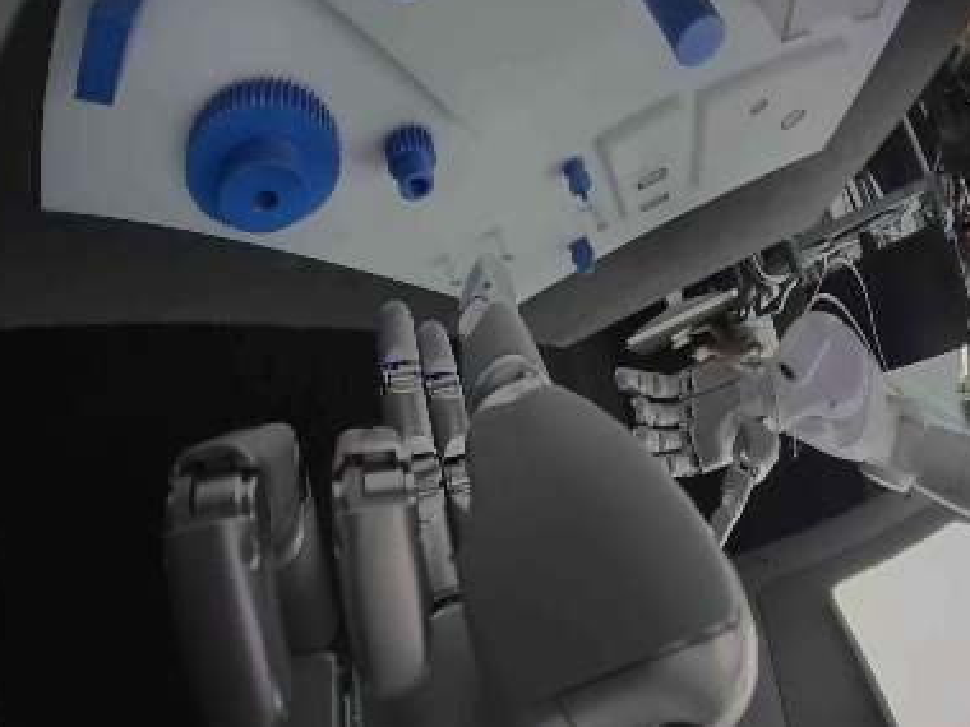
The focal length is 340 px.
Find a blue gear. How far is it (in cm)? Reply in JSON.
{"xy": [409, 151], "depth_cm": 12.3}
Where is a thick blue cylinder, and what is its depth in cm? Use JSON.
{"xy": [687, 31], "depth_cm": 6.5}
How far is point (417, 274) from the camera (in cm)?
23.8
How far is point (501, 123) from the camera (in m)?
0.139
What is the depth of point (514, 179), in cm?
18.5
